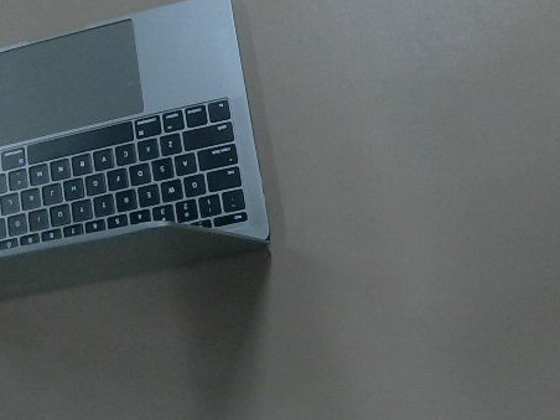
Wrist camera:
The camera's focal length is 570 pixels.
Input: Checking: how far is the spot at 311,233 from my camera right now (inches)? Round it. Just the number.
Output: 17
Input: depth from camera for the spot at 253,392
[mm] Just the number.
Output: 424
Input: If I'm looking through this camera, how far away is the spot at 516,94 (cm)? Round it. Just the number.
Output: 42
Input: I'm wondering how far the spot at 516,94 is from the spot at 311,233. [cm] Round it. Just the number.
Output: 19
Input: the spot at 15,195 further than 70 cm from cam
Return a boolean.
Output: False
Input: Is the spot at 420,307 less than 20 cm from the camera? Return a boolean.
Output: False
